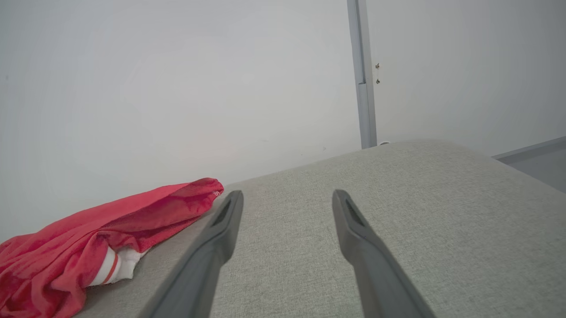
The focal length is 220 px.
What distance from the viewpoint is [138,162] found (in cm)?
55.7

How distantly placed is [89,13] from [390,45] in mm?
679

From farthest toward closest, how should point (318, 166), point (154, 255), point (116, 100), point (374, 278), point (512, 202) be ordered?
point (116, 100), point (318, 166), point (154, 255), point (512, 202), point (374, 278)

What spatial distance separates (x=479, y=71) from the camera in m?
0.599

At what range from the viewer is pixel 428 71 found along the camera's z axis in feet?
1.929

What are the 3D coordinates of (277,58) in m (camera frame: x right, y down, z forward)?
(-0.009, -0.226, 0.494)

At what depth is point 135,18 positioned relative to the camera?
1.415 ft

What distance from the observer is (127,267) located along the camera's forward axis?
0.862 feet

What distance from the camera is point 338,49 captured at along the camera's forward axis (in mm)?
500

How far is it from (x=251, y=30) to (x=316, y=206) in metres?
0.396

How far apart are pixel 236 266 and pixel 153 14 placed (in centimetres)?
50.2

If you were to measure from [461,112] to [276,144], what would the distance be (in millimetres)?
571

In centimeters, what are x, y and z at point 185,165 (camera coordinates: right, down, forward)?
(-25.2, 1.9, 57.3)

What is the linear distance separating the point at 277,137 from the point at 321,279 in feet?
1.317

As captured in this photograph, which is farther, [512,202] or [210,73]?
[210,73]

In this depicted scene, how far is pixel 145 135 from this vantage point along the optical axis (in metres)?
0.530

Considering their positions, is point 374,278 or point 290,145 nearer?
point 374,278

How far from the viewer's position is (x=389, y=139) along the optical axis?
0.658 meters

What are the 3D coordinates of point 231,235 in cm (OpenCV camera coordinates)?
(-2.0, 3.1, 8.7)

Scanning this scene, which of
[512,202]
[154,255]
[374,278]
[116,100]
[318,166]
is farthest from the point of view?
[116,100]

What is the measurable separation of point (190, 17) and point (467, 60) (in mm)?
716

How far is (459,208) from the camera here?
0.248 metres

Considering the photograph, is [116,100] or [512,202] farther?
[116,100]
